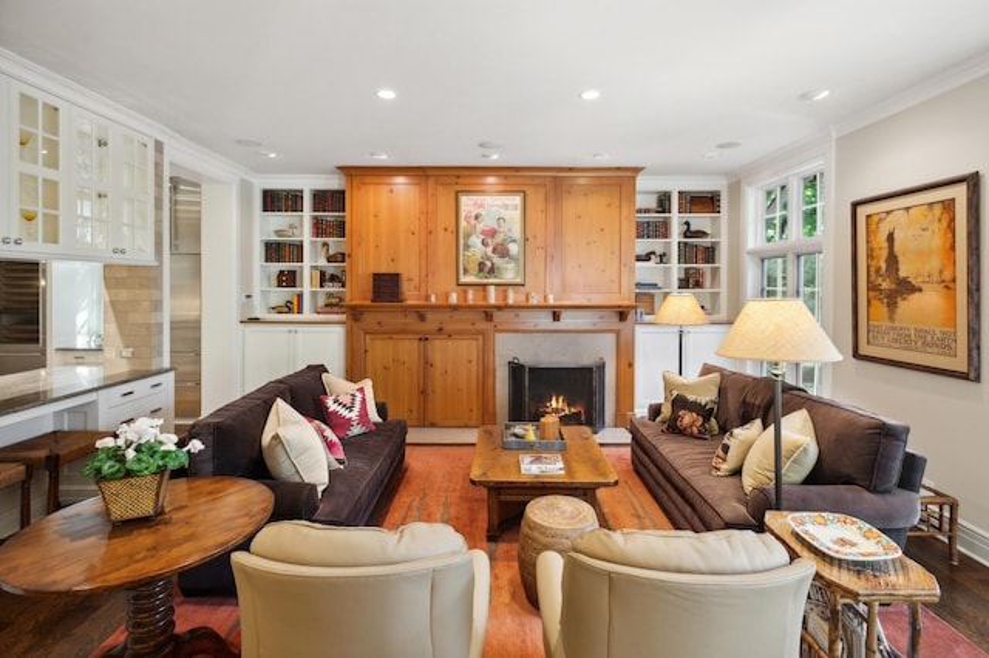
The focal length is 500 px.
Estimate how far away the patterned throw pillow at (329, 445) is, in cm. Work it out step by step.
Endpoints: (319, 420), (341, 468)
Actual span ≈ 31.6 cm
Span in the image = √((341 - 319)² + (468 - 420)²) = 53 px
Depth = focal length × actual span / span in the image = 500 × 31.6 / 53 = 298.1 cm
